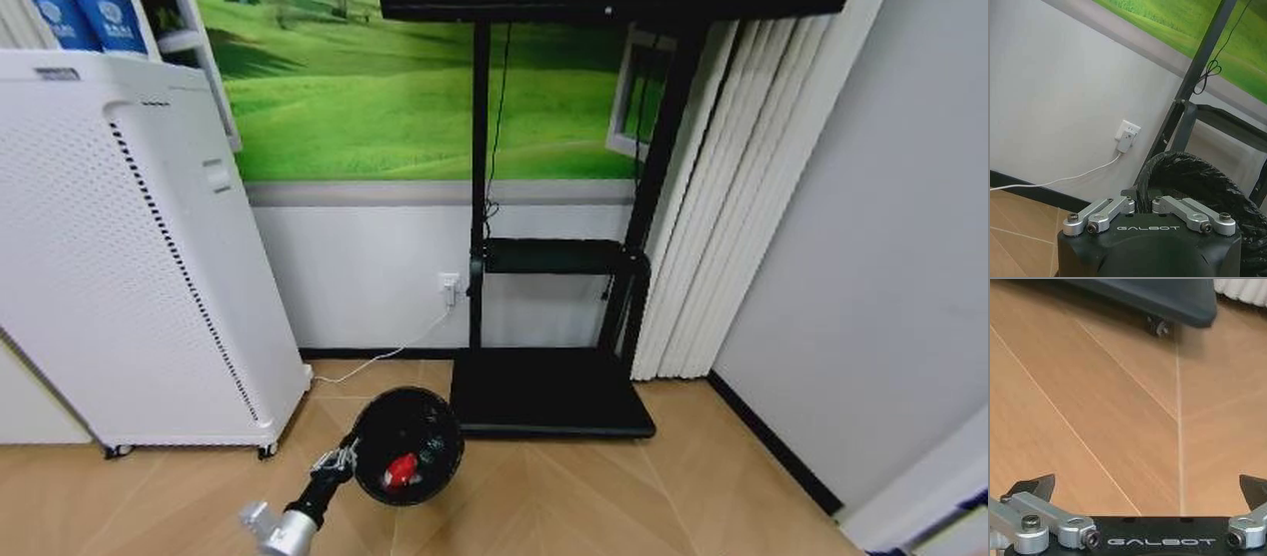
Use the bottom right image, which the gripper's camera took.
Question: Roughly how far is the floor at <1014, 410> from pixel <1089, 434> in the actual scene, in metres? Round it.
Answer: Just about 0.09m.

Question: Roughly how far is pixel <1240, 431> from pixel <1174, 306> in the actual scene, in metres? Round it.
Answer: Just about 0.21m.

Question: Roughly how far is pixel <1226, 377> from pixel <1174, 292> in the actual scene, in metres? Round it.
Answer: Just about 0.16m.

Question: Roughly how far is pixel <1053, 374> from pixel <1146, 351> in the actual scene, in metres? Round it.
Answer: Just about 0.17m.

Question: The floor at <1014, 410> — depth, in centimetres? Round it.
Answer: The floor at <1014, 410> sits about 43cm away.

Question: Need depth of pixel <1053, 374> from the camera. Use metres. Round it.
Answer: Around 0.50m.

